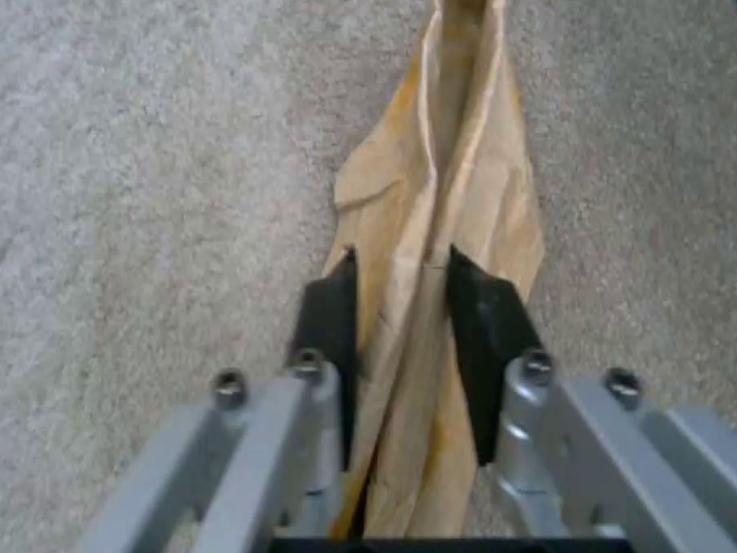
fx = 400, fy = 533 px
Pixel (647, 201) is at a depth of 19.0 centimetres.
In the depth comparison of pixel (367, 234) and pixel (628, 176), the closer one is pixel (367, 234).
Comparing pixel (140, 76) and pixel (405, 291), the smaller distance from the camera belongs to pixel (405, 291).
